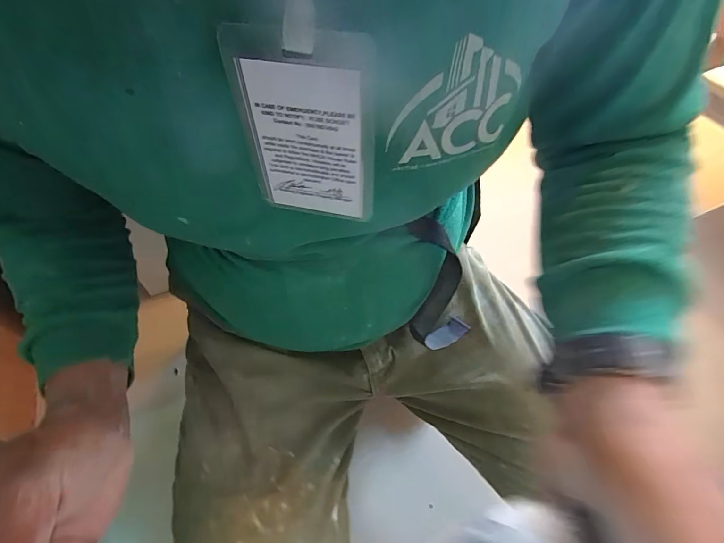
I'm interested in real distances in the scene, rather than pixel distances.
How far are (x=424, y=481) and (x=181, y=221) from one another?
0.61m

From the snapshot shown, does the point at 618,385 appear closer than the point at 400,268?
Yes

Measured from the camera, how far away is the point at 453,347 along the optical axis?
0.41m

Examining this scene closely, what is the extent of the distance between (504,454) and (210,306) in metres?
0.35

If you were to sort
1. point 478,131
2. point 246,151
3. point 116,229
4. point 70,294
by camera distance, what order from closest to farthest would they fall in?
1. point 246,151
2. point 478,131
3. point 70,294
4. point 116,229

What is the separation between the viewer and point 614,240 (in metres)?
0.25

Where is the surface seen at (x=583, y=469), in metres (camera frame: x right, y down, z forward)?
(0.104, 0.093, 0.180)

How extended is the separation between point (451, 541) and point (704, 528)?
1.748 ft

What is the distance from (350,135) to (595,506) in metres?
0.20

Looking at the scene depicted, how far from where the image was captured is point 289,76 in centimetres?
16.8

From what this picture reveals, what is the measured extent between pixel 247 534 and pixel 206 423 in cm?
10.7

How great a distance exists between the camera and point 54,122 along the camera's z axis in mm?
179

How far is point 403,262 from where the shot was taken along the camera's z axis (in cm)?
32.5

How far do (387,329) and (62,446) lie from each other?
259mm

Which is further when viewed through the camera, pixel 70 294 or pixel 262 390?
pixel 262 390

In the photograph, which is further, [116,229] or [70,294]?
[116,229]

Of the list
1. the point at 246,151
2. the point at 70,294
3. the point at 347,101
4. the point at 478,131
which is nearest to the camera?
the point at 347,101

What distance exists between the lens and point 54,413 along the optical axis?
0.745 feet

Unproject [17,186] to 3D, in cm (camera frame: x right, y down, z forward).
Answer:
(-27.9, -6.9, 29.3)

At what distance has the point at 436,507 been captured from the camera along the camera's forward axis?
1.989ft

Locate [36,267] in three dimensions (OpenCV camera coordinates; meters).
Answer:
(-0.261, -0.003, 0.289)

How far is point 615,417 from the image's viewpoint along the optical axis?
0.594ft

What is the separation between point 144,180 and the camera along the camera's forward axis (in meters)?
0.21
